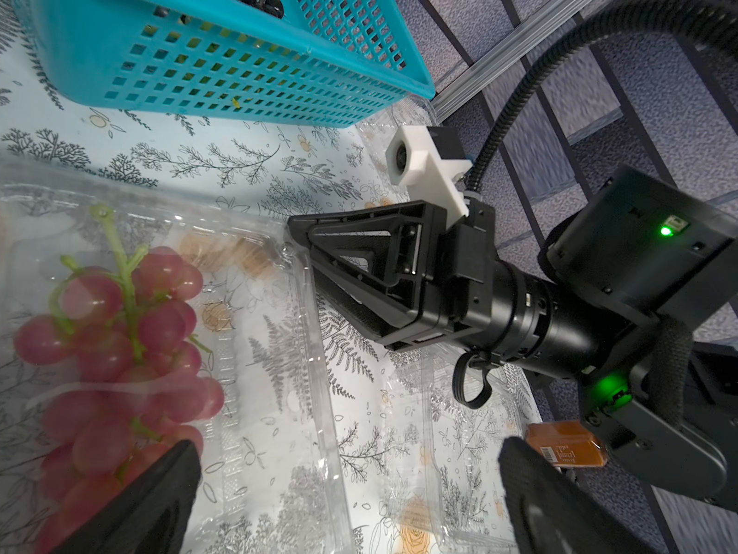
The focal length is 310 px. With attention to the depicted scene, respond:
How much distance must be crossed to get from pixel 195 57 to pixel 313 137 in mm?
178

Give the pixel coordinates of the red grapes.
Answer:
[128, 345]

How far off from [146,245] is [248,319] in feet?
0.23

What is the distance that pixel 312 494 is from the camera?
196 millimetres

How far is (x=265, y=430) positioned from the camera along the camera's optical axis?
0.613 ft

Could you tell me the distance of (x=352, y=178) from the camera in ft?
1.18

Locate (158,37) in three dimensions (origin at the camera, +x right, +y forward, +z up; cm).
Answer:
(-9.7, 13.5, 10.3)

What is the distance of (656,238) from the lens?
0.500ft

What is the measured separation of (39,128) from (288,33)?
0.448ft

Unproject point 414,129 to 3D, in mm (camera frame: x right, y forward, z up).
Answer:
(29, 208, 92)

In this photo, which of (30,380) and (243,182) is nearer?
(30,380)

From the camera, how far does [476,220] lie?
172 millimetres

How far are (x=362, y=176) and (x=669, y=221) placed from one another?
0.941ft

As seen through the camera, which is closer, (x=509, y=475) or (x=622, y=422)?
(x=509, y=475)

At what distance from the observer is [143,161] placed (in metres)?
0.18

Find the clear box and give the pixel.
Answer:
[276, 399]

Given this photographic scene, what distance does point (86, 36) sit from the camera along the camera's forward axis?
0.405 ft

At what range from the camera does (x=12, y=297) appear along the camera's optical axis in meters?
0.12

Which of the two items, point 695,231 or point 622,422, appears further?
point 622,422
